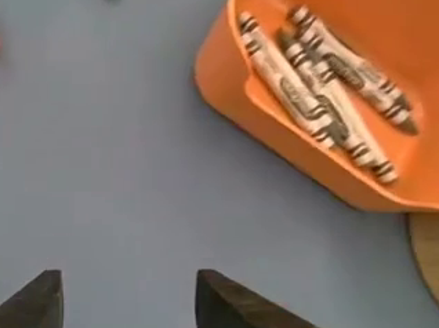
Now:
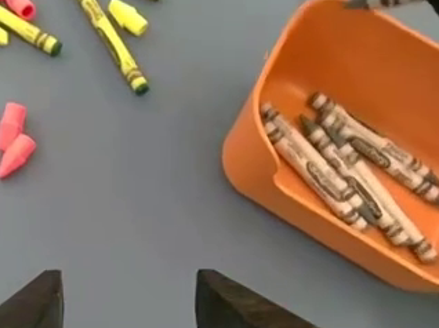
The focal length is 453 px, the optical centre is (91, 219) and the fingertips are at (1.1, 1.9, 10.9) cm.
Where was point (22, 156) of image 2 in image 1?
out of view
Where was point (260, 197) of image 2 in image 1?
[232, 112]
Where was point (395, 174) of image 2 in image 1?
[367, 95]
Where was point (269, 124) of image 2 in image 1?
[246, 35]
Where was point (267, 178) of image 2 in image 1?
[239, 89]
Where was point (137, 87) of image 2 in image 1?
out of view
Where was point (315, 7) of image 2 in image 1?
out of view
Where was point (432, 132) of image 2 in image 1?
[410, 54]
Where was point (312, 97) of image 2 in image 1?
[294, 9]
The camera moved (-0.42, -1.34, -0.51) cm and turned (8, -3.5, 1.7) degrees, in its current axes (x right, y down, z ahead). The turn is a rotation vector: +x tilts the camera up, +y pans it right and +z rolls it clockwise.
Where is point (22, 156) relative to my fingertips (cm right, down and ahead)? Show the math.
In image 1: out of view, so can't triangulate
Estimated depth ≈ 23.0 cm
Right of the camera = (x - centre x) * depth / focal length = (22 - 91) * 23.0 / 453 = -3.5 cm
Down from the camera = (y - centre y) * depth / focal length = (156 - 219) * 23.0 / 453 = -3.2 cm
Offset = (right, down, depth) - fingertips = (-3.5, -3.2, 23.0) - (1.1, 1.9, 10.9) = (-4.6, -5.1, 12.1) cm
Would the fingertips close on that exact spot? no
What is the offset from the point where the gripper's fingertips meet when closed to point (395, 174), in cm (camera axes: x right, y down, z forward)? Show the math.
In image 1: (367, 95)
Lens distortion: small
With the camera's turn undone = (367, 95) rotated by (-8, 3.5, -1.7) degrees = (394, 149)
Disparity in y = 149 - 174 = -25 px
Pixels from centre = 149 - 219 = -70 px
Depth = (focal length * move down - pixels from centre * move ahead) / disparity = (453 * (-1.34) - (-70) * (-0.51)) / (-25) = (-607.02 - 35.7) / (-25) = -642.72 / (-25) = 25.7 cm
Right of the camera ≈ 17.5 cm
Down from the camera ≈ -2.6 cm
Offset = (right, down, depth) - fingertips = (17.5, -2.6, 25.7) - (1.1, 1.9, 10.9) = (16.4, -4.5, 14.8) cm
Would the fingertips close on that exact spot? no
